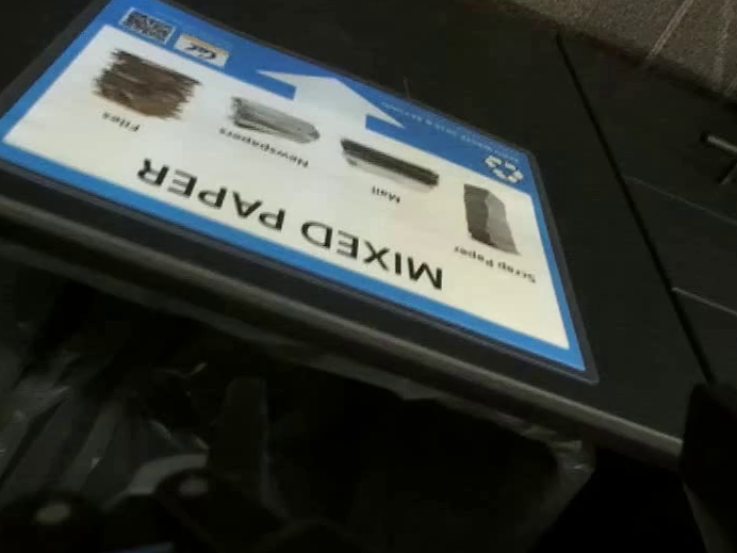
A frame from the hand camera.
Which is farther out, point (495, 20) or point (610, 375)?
point (495, 20)
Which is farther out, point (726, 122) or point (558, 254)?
point (726, 122)
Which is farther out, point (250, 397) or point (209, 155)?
point (209, 155)
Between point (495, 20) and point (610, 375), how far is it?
approximately 480 millimeters
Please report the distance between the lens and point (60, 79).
approximately 363 millimeters
